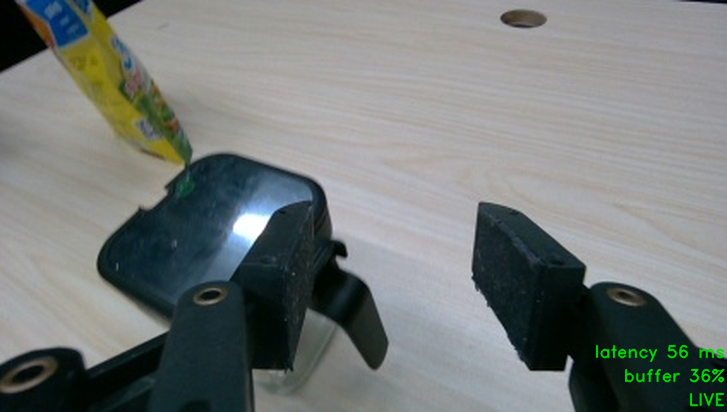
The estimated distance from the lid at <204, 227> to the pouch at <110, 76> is 171 mm.
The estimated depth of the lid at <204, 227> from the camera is 140 mm.
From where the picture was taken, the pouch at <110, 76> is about 240 mm away.
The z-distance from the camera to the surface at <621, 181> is 252 mm.
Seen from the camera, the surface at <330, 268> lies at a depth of 128 mm.
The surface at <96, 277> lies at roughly 239 mm from the camera.
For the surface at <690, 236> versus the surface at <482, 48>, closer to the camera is the surface at <690, 236>.
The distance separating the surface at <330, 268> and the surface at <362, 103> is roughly 237 mm.
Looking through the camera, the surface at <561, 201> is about 246 mm away.
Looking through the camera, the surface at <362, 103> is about 336 mm away.
